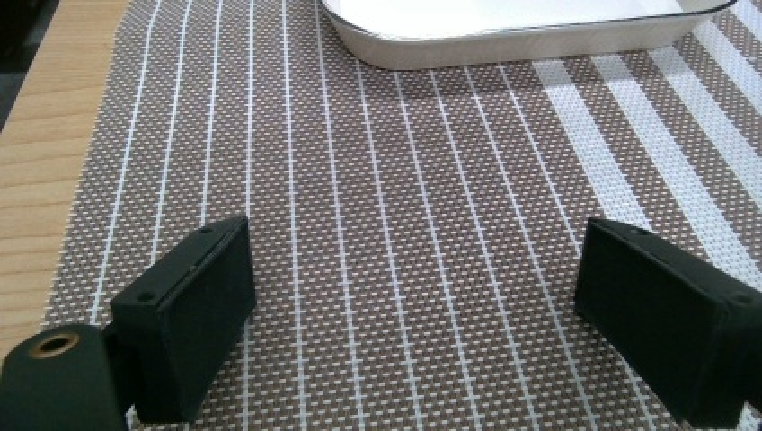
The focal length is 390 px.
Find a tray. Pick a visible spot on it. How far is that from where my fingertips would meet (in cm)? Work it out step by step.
Where the fingertips would meet: at (414, 241), depth: about 11.4 cm
Tray: at (448, 36), depth: about 12.1 cm
Forward = object depth - fingertip depth = 12.1 - 11.4 = 0.7 cm
Right of the fingertips: about 1.1 cm
Down from the fingertips: about -6.3 cm
Total distance = sqrt(forward^2 + right^2 + down^2) = sqrt(0.7^2 + 1.1^2 + (-6.3)^2) = 6.4 cm
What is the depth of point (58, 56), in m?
0.144
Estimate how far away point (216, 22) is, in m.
0.152
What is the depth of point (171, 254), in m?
0.073
